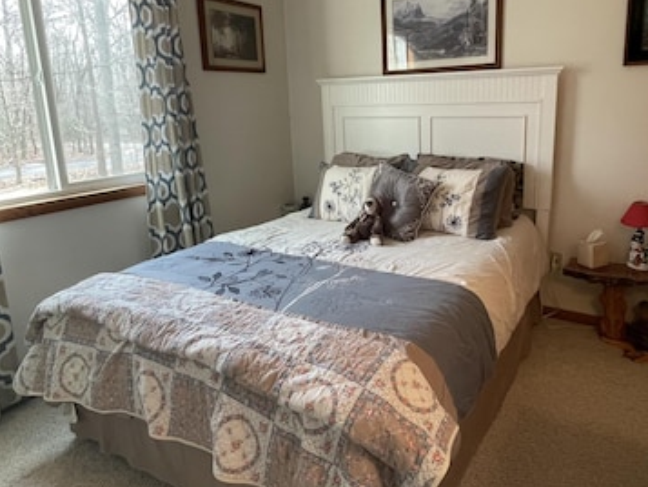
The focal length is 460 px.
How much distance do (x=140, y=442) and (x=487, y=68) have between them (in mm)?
2558

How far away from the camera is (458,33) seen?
8.76 feet

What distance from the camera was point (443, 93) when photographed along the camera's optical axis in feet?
9.10

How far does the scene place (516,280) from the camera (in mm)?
2077

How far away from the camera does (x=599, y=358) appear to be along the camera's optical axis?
234 cm

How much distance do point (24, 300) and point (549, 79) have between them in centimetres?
295

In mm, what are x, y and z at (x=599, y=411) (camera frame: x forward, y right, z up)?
(1976, 1231, -734)

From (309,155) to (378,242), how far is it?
165cm

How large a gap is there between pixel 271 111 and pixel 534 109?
1.89m

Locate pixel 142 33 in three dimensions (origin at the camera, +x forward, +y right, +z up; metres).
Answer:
(2.54, -0.97, 1.16)

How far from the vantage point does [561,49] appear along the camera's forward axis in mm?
2372

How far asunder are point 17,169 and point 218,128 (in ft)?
3.76

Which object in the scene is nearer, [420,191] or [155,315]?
[155,315]

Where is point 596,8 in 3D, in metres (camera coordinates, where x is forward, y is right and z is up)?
(2.21, 1.47, 1.27)

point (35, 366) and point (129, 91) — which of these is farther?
point (129, 91)

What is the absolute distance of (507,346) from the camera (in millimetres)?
2008

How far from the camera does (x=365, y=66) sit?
10.3 feet

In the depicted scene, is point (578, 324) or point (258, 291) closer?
point (258, 291)

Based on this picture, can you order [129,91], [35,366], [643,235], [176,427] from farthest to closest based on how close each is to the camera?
[129,91]
[643,235]
[35,366]
[176,427]

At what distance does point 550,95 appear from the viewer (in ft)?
7.90

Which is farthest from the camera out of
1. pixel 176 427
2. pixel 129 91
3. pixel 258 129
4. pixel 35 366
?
pixel 258 129

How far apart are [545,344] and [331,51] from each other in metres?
2.42

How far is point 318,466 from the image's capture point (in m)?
1.23
